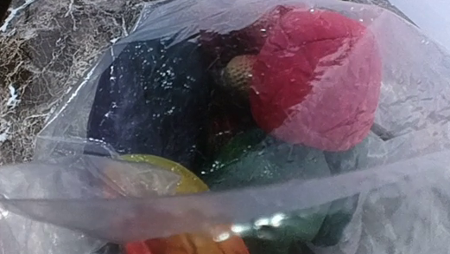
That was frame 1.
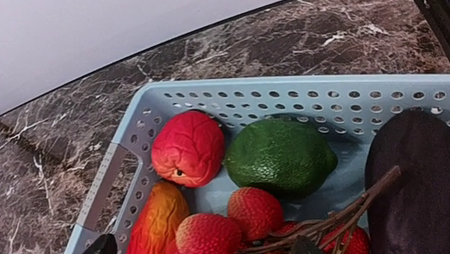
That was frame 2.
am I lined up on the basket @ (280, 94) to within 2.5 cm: No
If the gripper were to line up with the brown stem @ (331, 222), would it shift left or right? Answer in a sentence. With respect to the fingers, the brown stem @ (331, 222) is located on the right.
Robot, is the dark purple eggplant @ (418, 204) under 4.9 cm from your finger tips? No
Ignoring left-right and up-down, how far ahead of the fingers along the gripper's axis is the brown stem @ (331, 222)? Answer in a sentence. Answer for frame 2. Only counting the approach direction, the brown stem @ (331, 222) is forward of the fingertip plane by 3.8 cm.
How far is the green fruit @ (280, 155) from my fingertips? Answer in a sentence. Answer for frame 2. The gap between the jaw tips and the green fruit @ (280, 155) is about 11.9 cm.
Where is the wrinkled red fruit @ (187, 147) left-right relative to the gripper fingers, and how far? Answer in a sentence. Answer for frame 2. The side offset from the fingertips to the wrinkled red fruit @ (187, 147) works out to 1.3 cm to the left.
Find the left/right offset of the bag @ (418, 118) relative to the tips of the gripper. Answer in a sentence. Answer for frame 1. The lateral move that lines the hand up with the bag @ (418, 118) is 21.5 cm to the right.
